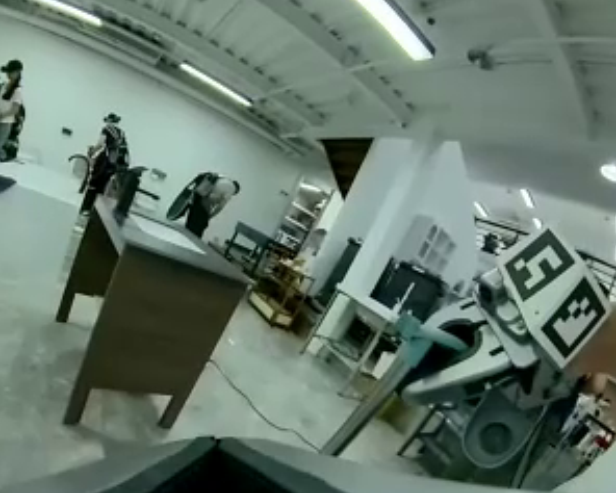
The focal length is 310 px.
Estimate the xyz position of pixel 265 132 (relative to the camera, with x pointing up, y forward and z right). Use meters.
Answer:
(1.988, 5.366, -0.667)

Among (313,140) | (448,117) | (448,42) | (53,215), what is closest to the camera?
(53,215)

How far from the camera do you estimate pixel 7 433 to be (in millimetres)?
571

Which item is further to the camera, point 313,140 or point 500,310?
point 313,140

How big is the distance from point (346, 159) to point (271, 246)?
216.1 centimetres

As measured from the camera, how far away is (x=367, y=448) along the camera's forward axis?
1886 millimetres

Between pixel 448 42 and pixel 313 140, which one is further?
pixel 313 140

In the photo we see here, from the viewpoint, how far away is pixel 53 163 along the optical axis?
383.1 cm

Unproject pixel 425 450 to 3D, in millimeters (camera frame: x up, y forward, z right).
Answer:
(-1535, 2228, 1007)

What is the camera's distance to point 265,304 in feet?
11.744

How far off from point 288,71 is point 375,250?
8.230 feet

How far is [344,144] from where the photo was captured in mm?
5057

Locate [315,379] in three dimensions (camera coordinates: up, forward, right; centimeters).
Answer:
(-111.5, 256.9, 10.0)

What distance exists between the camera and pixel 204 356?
107.6 cm

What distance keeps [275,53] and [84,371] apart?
12.806 feet

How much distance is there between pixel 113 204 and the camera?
1119 mm

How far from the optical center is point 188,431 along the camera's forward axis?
1.139 m

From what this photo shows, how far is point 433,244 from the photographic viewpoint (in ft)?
16.147

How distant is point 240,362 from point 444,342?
79.74 inches

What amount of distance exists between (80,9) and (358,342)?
5.338 metres

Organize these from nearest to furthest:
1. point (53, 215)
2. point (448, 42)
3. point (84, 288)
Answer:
point (84, 288)
point (53, 215)
point (448, 42)

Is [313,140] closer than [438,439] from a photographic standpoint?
No

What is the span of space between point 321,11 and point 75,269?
2874mm
